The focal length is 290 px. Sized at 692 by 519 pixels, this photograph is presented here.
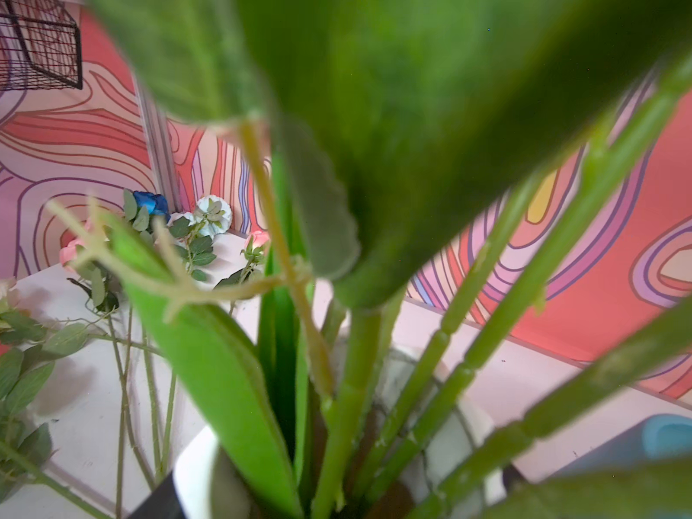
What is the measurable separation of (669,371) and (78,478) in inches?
29.56

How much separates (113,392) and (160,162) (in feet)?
1.69

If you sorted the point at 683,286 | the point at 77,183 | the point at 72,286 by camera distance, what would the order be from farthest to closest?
the point at 77,183 > the point at 72,286 > the point at 683,286

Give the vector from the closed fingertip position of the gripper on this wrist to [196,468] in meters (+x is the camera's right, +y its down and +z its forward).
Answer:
(-0.031, -0.008, -0.033)

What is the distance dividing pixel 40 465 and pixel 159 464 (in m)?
0.10

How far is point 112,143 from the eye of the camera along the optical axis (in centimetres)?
56.5

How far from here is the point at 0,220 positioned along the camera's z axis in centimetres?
44.9

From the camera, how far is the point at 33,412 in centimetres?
29.9

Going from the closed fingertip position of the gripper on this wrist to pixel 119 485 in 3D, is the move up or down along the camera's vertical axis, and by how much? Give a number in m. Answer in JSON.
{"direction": "down", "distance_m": 0.143}

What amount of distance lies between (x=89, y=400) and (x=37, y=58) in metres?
0.47

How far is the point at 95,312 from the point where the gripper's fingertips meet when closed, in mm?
478

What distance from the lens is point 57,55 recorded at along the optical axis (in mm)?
436

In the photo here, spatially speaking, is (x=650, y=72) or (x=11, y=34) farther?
(x=11, y=34)

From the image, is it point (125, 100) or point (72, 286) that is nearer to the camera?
point (72, 286)

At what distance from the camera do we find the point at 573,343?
483mm

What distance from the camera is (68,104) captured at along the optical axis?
0.49 m

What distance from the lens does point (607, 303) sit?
1.452 feet

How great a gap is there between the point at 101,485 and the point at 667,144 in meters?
0.69

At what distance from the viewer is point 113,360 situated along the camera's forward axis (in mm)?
358

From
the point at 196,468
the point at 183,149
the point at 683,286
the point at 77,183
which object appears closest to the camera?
the point at 196,468

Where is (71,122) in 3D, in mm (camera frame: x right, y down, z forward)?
(-480, -224, 496)

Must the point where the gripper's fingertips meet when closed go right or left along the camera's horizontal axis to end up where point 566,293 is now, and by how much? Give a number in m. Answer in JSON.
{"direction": "right", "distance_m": 0.344}

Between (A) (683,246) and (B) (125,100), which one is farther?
(B) (125,100)

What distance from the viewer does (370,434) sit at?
0.08 metres

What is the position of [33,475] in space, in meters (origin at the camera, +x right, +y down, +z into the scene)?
(-0.284, 0.184, 0.258)

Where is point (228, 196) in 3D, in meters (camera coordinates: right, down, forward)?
(-0.272, -0.136, 0.663)

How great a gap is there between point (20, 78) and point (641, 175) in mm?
857
